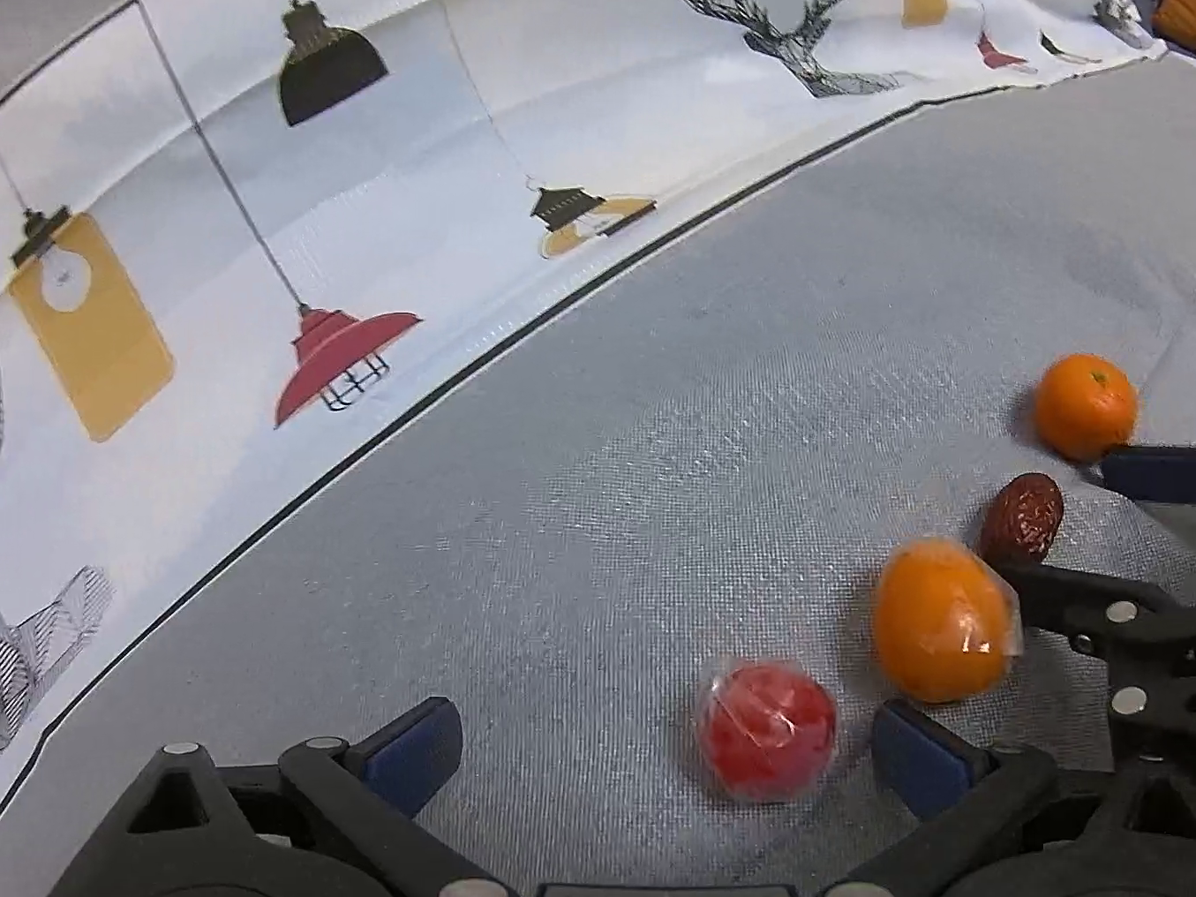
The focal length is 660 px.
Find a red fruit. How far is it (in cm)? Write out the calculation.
Position in the image: (766, 731)
Edge pixels: (698, 731), (836, 731)
Span in pixels = 836 - 698 = 138 px
Physical span ≈ 3.0 cm
Depth = focal length * physical span / span in pixels = 660 * 3.0 / 138 = 14.3 cm
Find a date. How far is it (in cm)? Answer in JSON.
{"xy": [1025, 516], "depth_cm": 16.4}
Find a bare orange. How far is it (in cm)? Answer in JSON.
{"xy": [1086, 403], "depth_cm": 17.5}
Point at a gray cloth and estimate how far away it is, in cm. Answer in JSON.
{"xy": [601, 506], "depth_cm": 19.9}
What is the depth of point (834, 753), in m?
0.15
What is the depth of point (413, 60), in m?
0.25
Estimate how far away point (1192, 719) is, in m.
0.09
